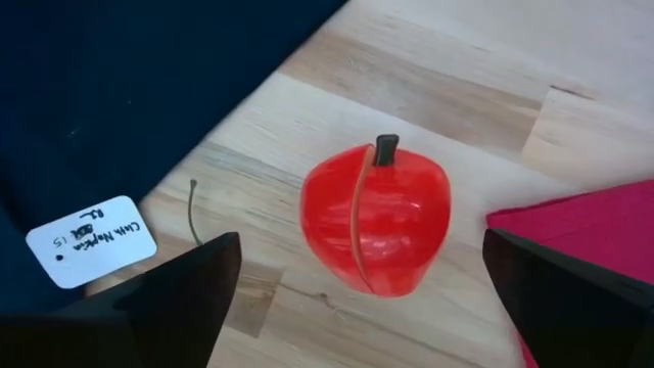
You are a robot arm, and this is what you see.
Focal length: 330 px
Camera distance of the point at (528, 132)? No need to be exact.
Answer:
15 cm
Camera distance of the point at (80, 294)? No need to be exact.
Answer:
18 cm
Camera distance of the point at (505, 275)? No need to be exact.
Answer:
9 cm
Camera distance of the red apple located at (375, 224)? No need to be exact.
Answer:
11 cm
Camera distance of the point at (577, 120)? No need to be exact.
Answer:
15 cm
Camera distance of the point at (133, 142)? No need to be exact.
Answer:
17 cm
